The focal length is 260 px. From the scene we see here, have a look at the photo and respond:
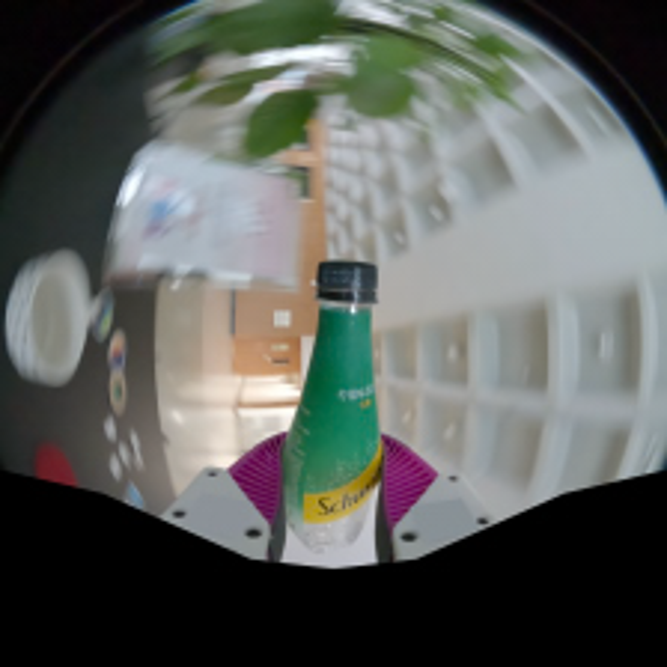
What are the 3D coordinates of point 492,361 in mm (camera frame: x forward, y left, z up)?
(2590, -1833, -334)

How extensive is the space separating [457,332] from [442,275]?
2.556ft

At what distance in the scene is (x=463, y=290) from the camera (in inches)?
112.67

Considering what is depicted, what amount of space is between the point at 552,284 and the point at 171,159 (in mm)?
2595

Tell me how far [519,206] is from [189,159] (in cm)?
271.3

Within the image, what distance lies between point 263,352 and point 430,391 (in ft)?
14.984

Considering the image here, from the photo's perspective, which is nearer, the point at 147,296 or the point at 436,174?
the point at 147,296

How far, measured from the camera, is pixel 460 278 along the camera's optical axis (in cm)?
287.9

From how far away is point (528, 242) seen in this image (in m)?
1.827

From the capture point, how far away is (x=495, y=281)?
7.740 ft

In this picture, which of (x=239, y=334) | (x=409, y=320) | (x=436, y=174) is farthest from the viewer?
(x=239, y=334)

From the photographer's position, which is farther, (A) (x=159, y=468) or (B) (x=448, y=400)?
(B) (x=448, y=400)

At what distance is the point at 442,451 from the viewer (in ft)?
10.482

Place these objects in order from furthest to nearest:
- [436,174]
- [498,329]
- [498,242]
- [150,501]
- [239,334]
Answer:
[239,334] → [436,174] → [498,329] → [498,242] → [150,501]

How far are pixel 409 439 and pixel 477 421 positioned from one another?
171.3 centimetres

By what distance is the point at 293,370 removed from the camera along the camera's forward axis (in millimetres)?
7083

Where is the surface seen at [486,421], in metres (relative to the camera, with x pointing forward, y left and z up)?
(2.554, -1.804, -1.044)

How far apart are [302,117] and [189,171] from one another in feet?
1.024

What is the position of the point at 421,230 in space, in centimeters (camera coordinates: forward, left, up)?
(348.4, -128.9, 150.2)

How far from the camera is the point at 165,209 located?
0.301m

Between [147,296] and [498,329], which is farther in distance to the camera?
[498,329]

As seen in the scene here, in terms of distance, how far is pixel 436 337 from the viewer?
339.4 centimetres

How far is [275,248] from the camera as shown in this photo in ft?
1.386
